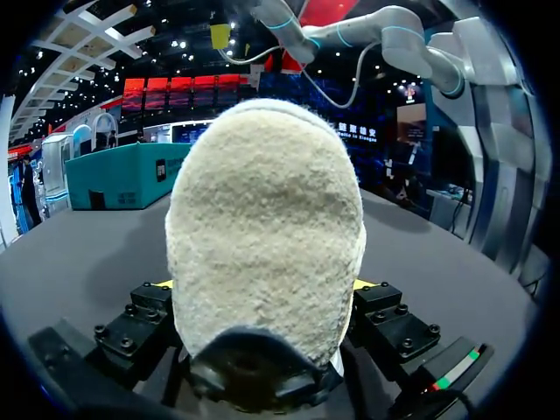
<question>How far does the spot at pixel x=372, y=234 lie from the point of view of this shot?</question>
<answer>25.0 cm.</answer>
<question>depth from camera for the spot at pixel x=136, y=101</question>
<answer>352.5 cm.</answer>
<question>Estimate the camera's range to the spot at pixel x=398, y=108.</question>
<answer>257.1 cm.</answer>
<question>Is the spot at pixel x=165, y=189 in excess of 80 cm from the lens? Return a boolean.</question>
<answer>False</answer>
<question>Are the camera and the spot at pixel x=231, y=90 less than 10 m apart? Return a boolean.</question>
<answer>True</answer>
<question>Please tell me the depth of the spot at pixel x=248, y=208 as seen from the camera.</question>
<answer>5.2 cm.</answer>
